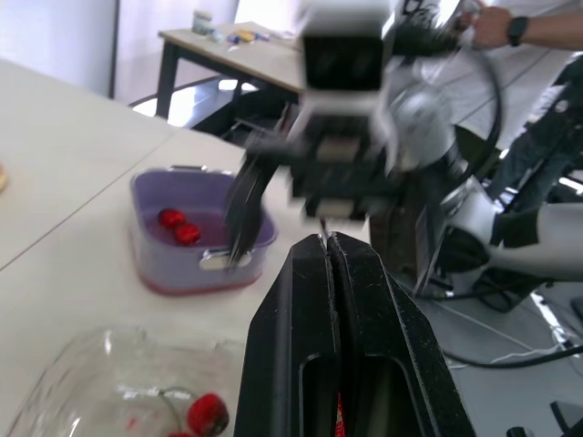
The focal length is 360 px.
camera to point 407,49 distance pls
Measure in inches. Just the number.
6.5
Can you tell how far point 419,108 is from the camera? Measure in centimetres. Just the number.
27.4
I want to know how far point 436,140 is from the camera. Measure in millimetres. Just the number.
295
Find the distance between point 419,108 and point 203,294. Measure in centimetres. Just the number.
27.6
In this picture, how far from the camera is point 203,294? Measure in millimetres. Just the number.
384
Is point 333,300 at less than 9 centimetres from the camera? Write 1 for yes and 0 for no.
1
